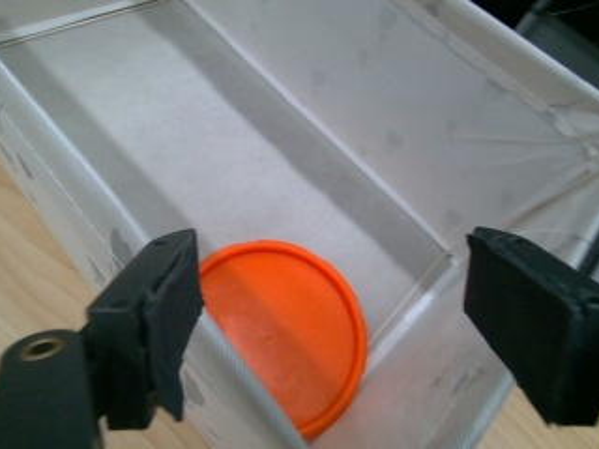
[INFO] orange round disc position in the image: [285, 328]
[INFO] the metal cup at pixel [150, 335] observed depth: no metal cup in this image
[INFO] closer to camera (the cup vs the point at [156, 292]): no cup in this image
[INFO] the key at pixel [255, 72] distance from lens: can't see any key
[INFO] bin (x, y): [186, 122]
